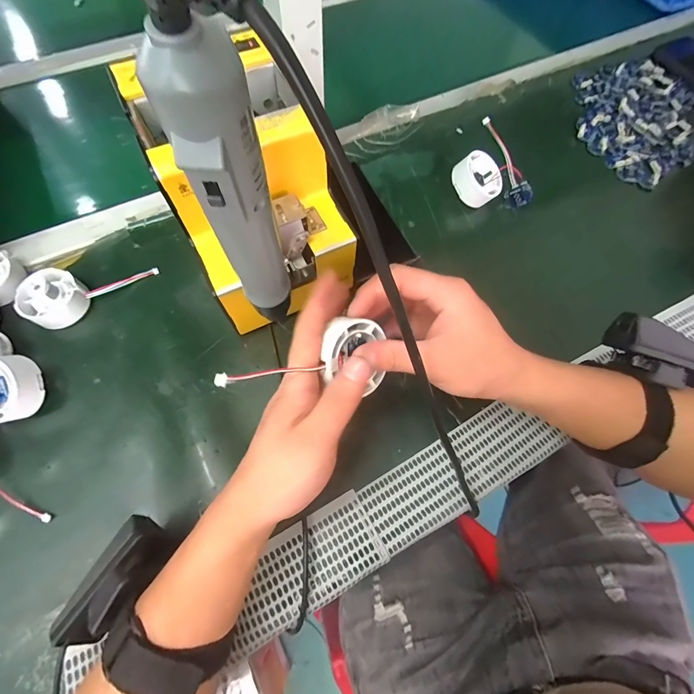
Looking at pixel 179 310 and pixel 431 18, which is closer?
pixel 179 310

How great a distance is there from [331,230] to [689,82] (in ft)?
2.027

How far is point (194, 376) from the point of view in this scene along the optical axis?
1.033 feet

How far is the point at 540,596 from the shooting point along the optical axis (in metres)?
0.403

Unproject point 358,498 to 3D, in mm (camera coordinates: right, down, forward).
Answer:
(9, 121, 281)

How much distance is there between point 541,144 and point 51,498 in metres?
0.658

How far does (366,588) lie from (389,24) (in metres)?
1.466

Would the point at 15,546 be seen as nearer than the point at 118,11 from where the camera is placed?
Yes

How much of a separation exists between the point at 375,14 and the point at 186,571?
4.852 feet

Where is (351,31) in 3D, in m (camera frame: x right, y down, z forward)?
(0.014, -1.055, 1.178)

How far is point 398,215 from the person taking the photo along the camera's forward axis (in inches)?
16.08

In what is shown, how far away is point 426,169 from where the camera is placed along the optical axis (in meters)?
0.436

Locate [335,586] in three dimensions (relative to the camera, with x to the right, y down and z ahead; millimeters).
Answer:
(-8, 175, 258)

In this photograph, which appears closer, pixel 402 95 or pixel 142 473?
pixel 142 473

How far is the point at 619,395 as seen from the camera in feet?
0.817

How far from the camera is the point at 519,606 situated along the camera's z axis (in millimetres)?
397

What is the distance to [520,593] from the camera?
41.1 centimetres

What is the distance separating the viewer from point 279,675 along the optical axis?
0.719 meters

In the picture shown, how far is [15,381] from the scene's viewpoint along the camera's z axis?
0.926ft

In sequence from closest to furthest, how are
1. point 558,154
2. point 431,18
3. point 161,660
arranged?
point 161,660, point 558,154, point 431,18

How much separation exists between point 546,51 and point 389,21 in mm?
516

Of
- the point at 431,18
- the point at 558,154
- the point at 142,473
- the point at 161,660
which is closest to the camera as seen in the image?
the point at 161,660

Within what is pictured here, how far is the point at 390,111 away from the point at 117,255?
36.6 cm
